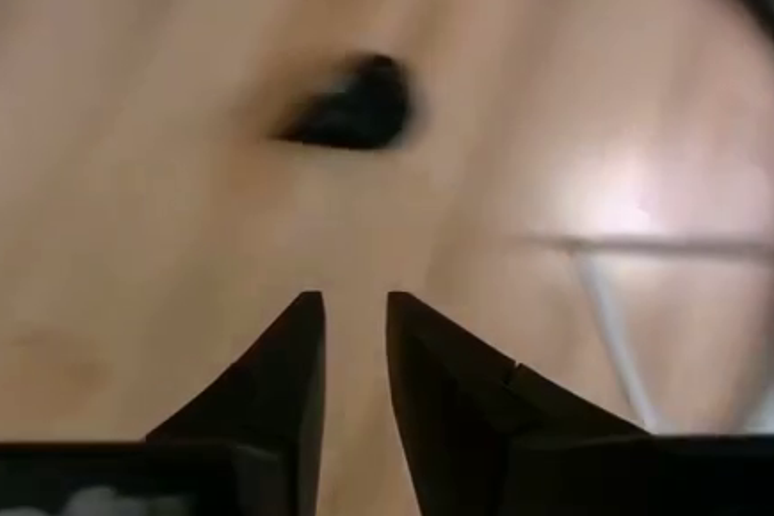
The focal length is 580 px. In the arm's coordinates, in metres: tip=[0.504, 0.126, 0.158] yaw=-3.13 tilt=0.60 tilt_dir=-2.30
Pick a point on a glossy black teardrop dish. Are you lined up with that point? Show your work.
Glossy black teardrop dish: pixel (354, 118)
Spot straight below the gripper: (185, 291)
Gap right in the image ≈ 0.078 m
Gap up in the image ≈ 0.084 m
Image right, in the arm's axes = (cos(yaw), sin(yaw)) = (cos(-3.13), sin(-3.13)) = (-1.000, -0.012)
Image up, in the arm's axes = (-sin(yaw), cos(yaw)) = (0.012, -1.000)
Move = gap right × image right + gap up × image up = 0.078 × (-1.000, -0.012) + 0.084 × (0.012, -1.000) = (-0.077, -0.085) m
Target = tip + move = (0.504, 0.126) + (-0.077, -0.085) = (0.427, 0.041) m
Distance to move = √((-0.077)² + (-0.085)²) = 0.115 m
Lined up (within 0.02 m)? 0.115 ≥ 0.02, so no
